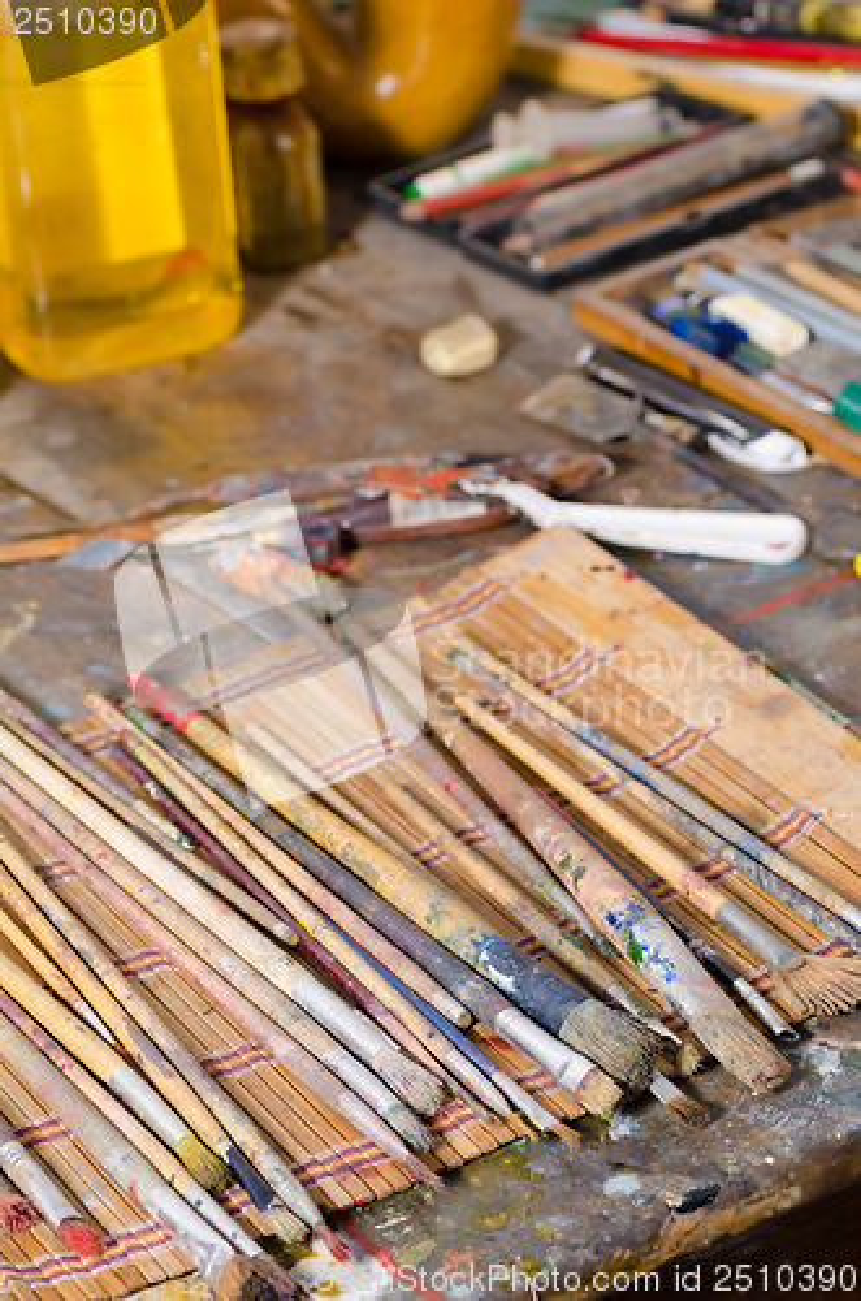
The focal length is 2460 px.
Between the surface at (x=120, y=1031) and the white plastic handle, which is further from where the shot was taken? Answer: the white plastic handle
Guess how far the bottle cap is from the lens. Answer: 113.4 centimeters
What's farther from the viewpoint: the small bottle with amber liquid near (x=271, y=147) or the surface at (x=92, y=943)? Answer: the small bottle with amber liquid near (x=271, y=147)
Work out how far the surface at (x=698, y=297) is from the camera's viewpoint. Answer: 111.0 centimeters
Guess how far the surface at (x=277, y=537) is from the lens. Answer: 98.2 centimeters
